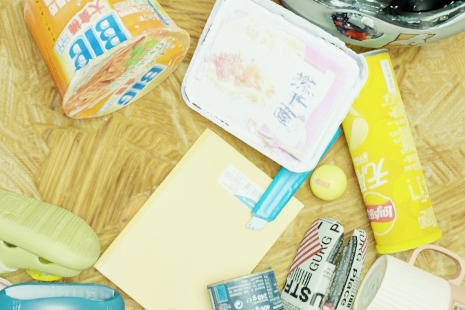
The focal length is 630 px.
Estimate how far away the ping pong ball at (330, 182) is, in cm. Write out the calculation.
Edge pixels: (309, 182), (347, 182)
Real span across the line of sight: about 4.2 cm
Span in pixels = 347 - 309 = 38 px
Distance from the camera = focal length * real span / span in pixels = 630 * 4.2 / 38 = 69.6 cm
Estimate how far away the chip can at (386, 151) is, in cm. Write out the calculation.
Edge pixels: (363, 54), (418, 246)
Real span across the line of sight: about 21.9 cm
Span in pixels = sqrt((418 - 363)^2 + (246 - 54)^2) = 200 px
Distance from the camera = focal length * real span / span in pixels = 630 * 21.9 / 200 = 69.0 cm
